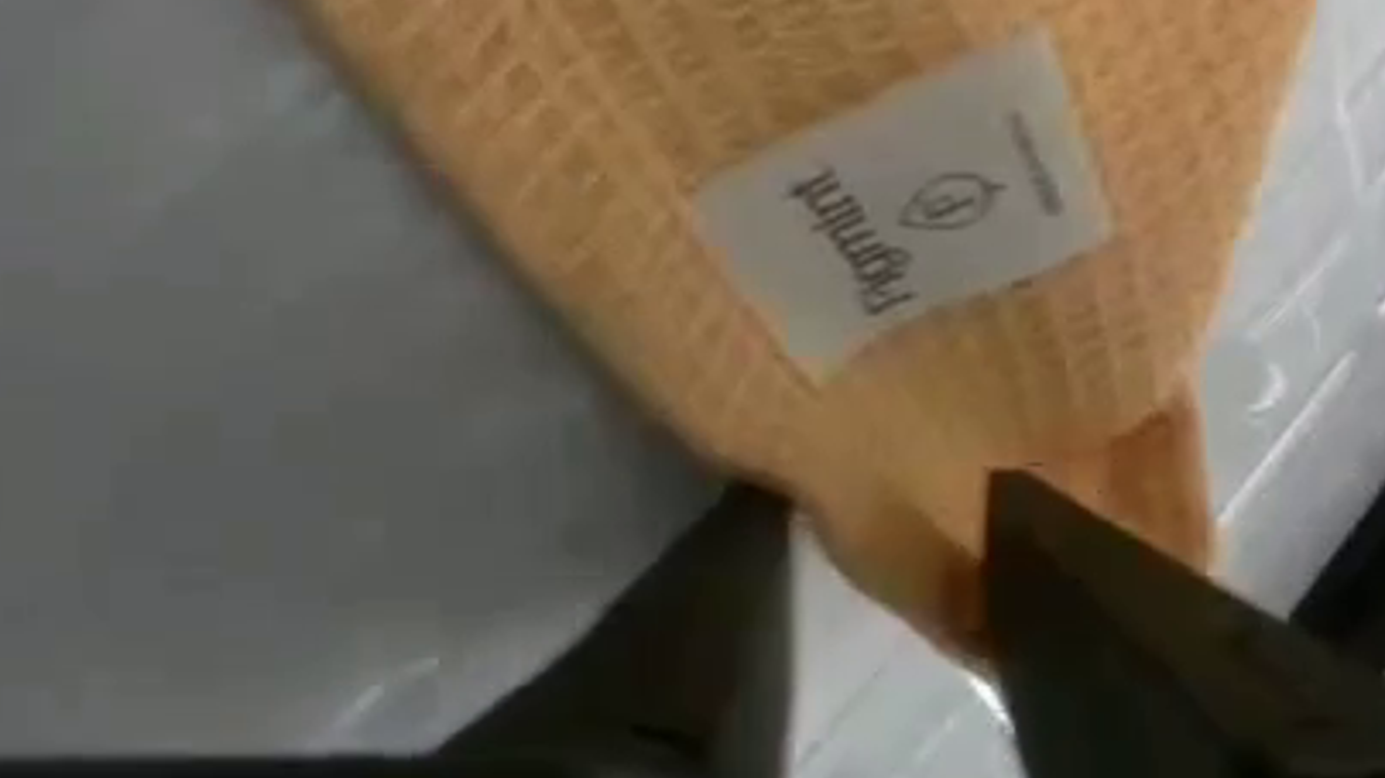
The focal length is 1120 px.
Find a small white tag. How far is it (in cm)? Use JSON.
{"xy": [913, 238], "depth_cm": 10.4}
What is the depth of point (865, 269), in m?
0.10
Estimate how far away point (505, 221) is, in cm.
8.5
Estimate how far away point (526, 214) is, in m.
0.09
